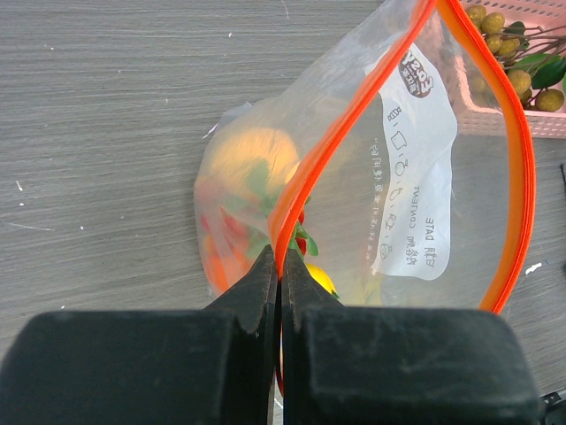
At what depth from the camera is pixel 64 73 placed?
345mm

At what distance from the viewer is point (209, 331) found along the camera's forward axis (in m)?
0.034

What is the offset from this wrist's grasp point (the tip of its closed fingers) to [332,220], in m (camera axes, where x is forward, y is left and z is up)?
(0.243, -0.058, 0.009)

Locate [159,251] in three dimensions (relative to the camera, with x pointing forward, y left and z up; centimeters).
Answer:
(33.9, 12.1, -3.7)

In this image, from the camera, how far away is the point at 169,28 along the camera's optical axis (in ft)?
1.257

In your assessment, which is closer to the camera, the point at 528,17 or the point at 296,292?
the point at 296,292

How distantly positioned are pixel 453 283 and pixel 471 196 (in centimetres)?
12.1

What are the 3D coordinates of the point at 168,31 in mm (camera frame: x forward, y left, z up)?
(382, 127, 203)

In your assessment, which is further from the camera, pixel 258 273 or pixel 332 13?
pixel 332 13

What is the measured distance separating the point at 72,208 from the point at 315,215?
0.244 meters

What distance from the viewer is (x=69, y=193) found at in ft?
1.072

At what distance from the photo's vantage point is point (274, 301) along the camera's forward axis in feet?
0.308

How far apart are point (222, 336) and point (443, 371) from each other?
0.070 feet

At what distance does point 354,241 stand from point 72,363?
14.85 inches

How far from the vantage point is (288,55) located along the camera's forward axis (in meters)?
0.417

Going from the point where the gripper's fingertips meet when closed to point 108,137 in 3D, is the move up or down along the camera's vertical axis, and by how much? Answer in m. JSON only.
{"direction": "up", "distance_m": 0.093}

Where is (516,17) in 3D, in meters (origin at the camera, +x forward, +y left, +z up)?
(0.519, -0.353, 0.297)

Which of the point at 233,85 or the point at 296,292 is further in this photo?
the point at 233,85

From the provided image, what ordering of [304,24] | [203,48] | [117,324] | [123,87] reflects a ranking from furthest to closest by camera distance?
[304,24]
[203,48]
[123,87]
[117,324]

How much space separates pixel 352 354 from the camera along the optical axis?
3.2 centimetres

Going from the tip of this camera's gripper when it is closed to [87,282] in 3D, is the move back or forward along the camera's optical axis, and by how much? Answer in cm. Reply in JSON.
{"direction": "forward", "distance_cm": 16.8}

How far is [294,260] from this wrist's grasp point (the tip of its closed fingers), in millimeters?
25

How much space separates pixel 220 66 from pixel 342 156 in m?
0.173

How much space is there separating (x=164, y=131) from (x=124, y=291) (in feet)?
0.543

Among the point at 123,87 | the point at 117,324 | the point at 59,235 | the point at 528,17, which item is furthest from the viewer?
the point at 528,17

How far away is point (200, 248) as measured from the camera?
1.126ft

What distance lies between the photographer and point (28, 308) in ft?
0.990
